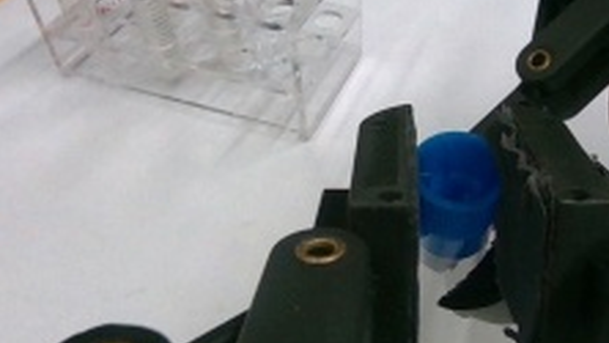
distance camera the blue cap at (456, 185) around 3.7 inches
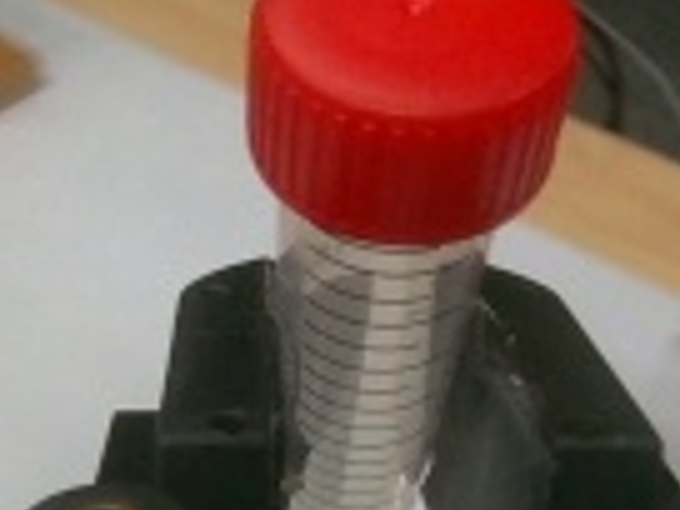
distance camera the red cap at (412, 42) around 2.3 inches
